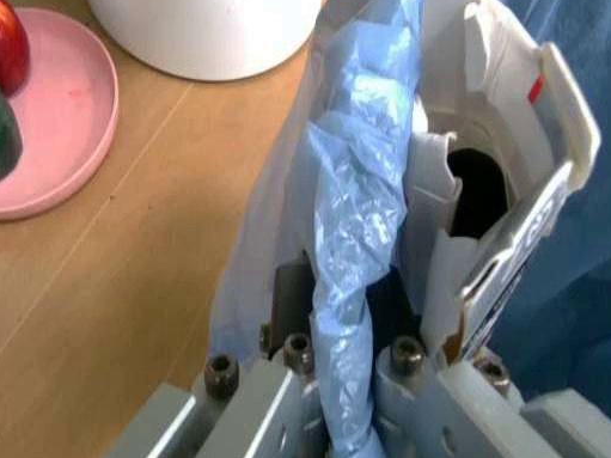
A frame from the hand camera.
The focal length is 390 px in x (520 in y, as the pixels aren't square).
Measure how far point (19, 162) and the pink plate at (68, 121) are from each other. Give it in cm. 6.0
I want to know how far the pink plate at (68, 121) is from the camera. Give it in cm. 43.1
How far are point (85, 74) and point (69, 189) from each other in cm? 12.2
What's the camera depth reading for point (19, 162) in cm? 40.5
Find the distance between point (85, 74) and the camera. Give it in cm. 45.0
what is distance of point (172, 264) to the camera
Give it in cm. 40.4
